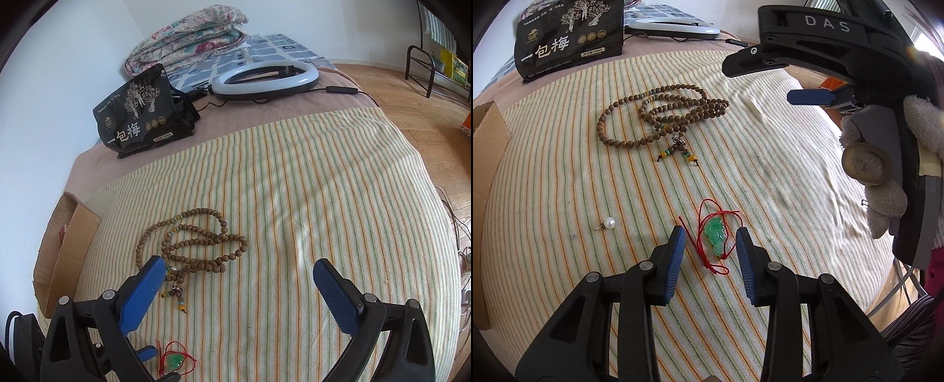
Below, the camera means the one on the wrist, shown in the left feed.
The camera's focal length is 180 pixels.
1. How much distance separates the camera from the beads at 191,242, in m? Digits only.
0.190
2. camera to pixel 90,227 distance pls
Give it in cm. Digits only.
25.7
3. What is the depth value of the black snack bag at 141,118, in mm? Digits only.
308
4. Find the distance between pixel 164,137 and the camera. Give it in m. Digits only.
0.328
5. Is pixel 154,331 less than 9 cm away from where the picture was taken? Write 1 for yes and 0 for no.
0
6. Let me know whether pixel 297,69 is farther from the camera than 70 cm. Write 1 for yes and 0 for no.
0
